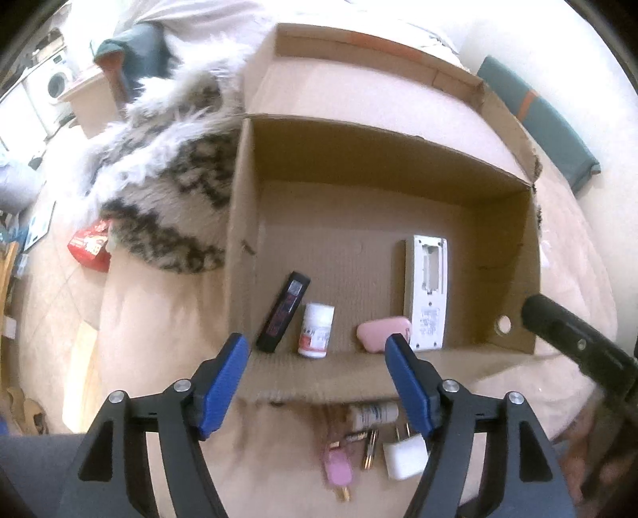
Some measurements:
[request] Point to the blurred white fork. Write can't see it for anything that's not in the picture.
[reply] can't see it
[request] Find the white plug. Give the pixel, then the depth in cm. Write can't see it for anything that's not in the picture.
[reply] column 405, row 458, 17cm
[request] Give a pixel on a furry black-and-white throw, and its distance along the optical axis in cm. Write can't see it for anything that's not in the picture.
[reply] column 168, row 179, 18cm
